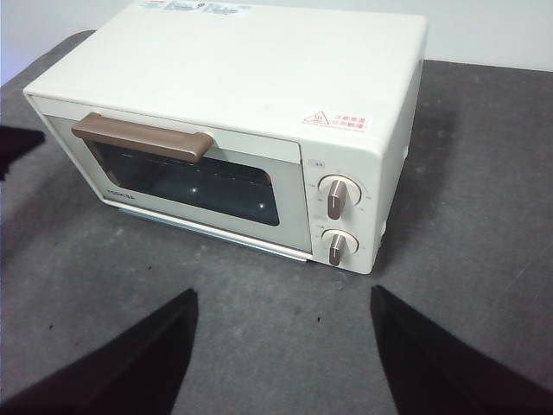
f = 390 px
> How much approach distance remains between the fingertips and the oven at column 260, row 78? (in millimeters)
261 mm
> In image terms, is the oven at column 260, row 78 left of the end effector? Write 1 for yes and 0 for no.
1
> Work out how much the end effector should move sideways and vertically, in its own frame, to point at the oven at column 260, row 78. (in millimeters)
left by 21 mm; up by 53 mm
